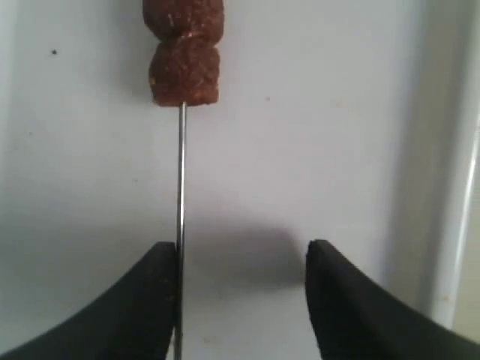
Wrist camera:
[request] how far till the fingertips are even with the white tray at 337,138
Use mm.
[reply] 18
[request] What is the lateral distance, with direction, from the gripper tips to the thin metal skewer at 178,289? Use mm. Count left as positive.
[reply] +21
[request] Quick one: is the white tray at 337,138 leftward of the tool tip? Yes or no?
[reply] no
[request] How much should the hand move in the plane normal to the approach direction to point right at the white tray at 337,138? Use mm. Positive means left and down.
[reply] [-32, -39]
